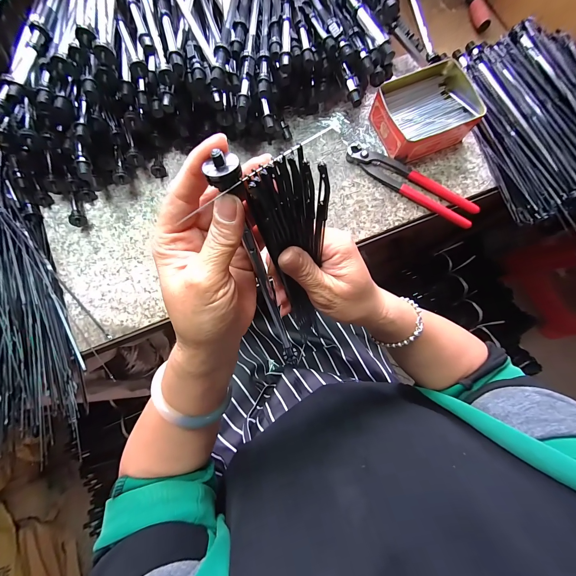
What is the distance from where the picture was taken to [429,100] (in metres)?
0.376

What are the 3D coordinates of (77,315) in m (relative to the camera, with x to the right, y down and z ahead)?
(-0.282, 0.036, 0.352)

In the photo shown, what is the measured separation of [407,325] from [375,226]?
0.174 meters

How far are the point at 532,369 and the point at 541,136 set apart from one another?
96.8 cm

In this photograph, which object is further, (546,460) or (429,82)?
(429,82)

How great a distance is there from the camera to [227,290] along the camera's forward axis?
0.159 meters

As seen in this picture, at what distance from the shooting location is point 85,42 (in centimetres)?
26.7

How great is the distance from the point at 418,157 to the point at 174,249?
0.373 metres

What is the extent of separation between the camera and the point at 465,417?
0.815 ft

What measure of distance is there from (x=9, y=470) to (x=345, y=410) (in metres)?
1.287

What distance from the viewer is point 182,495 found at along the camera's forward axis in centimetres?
23.3

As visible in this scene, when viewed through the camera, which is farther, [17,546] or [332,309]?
[17,546]

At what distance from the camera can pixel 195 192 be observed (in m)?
0.150

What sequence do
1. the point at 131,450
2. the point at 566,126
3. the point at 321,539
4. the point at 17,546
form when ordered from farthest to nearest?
the point at 17,546
the point at 566,126
the point at 131,450
the point at 321,539

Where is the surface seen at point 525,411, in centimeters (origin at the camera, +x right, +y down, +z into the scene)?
(20.8, 10.8, 23.0)

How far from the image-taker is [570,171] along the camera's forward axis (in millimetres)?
334

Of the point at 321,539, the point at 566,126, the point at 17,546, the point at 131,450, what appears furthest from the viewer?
the point at 17,546

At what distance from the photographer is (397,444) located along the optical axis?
9.17 inches

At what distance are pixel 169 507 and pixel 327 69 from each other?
0.524m

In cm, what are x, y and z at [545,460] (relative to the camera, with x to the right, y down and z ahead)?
(18.2, 12.2, 18.6)

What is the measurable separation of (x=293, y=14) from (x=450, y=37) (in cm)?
31.8

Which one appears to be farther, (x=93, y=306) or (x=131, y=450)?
(x=93, y=306)

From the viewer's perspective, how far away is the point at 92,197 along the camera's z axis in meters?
0.377
